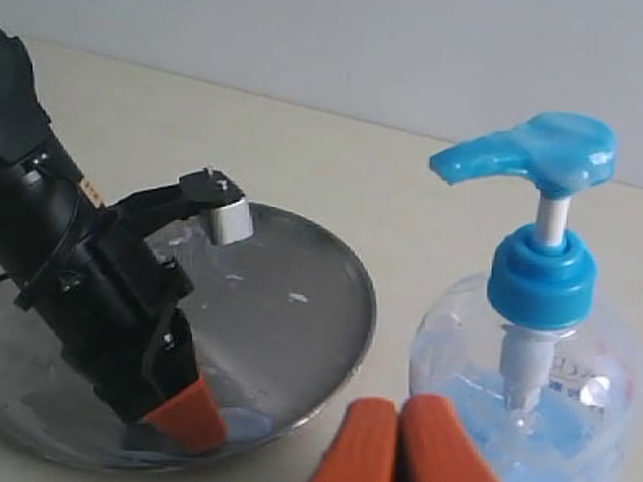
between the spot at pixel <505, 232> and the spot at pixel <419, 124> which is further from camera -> spot at pixel <419, 124>
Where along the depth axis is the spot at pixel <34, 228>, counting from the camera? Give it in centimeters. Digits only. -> 39
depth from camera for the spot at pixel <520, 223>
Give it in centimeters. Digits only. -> 65
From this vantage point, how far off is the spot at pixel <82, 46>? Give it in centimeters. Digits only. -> 91
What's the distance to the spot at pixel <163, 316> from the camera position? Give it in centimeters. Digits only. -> 42
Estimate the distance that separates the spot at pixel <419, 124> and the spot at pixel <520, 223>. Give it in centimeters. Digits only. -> 16
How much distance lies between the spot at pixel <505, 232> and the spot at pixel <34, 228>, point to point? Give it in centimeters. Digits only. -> 38
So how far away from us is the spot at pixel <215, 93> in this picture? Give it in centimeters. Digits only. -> 83
